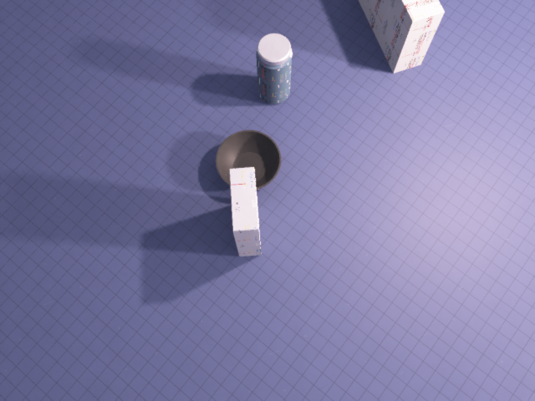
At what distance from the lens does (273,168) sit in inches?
40.67

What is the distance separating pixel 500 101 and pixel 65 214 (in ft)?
2.798

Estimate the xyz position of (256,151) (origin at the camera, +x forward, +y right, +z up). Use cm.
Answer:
(105.8, -2.1, 9.2)

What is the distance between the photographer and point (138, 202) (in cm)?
103.6

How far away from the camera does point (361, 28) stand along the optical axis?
115.0 cm

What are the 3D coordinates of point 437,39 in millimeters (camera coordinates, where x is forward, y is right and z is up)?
(1139, 345, 326)

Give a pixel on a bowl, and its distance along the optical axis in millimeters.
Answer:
(249, 154), 1059 millimeters

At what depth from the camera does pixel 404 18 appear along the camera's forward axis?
38.87 inches

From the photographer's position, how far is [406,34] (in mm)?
998

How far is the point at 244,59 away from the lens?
1130 millimetres

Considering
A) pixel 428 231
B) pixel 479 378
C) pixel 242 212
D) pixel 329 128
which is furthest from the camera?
pixel 329 128

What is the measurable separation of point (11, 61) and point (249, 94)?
0.488m

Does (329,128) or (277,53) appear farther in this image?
(329,128)

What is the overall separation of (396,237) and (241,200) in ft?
1.049

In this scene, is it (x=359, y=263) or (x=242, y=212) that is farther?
(x=359, y=263)

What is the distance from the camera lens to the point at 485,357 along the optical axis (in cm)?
94.1

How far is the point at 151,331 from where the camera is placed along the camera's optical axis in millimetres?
961

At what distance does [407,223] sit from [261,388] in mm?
387
